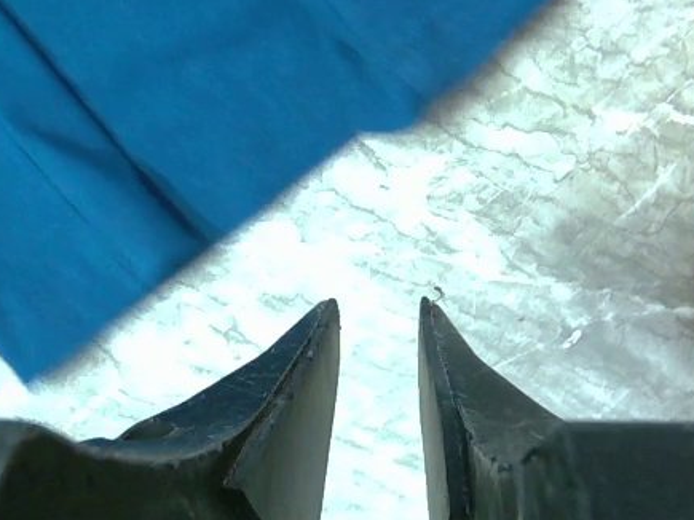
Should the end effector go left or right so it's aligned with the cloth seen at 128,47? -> Left
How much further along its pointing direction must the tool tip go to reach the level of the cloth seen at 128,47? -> 4.5 in
